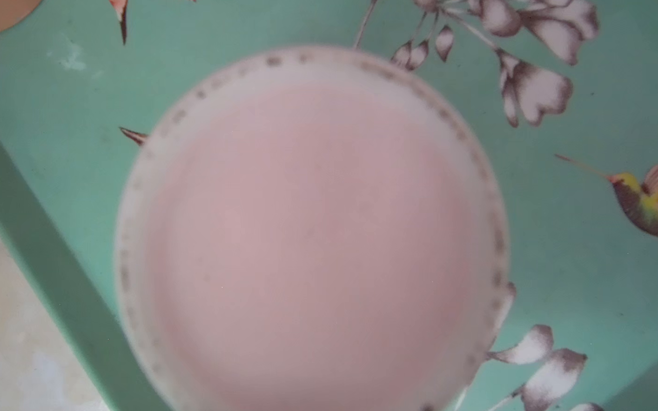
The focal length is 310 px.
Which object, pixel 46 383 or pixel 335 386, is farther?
pixel 46 383

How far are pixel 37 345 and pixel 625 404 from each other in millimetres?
277

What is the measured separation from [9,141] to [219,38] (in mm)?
114

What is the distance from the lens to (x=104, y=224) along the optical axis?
0.14 metres

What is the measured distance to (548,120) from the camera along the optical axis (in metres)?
0.15

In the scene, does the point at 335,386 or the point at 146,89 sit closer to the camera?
the point at 335,386

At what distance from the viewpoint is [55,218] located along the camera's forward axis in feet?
0.46

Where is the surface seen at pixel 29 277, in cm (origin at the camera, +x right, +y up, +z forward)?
(-13.0, -2.9, 12.4)

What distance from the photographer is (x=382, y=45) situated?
14.9 cm

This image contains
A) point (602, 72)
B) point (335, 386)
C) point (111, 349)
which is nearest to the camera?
point (335, 386)

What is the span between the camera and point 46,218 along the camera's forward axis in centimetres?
13.9

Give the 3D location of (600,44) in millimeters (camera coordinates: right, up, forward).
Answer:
(123, 69, 156)

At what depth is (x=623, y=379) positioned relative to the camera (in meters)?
0.15

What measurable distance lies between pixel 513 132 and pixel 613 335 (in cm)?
9.6

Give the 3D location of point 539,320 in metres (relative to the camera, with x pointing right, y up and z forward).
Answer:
(0.095, -0.049, 0.151)

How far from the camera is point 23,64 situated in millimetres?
141

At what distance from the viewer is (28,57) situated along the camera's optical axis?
0.14m

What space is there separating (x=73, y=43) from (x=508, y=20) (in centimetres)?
20.6

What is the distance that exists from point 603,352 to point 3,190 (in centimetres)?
28.2

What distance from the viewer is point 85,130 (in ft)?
0.47

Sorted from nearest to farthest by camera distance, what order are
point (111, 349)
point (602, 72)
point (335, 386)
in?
point (335, 386) → point (111, 349) → point (602, 72)

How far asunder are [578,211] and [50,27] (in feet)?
0.86

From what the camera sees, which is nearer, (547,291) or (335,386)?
(335,386)
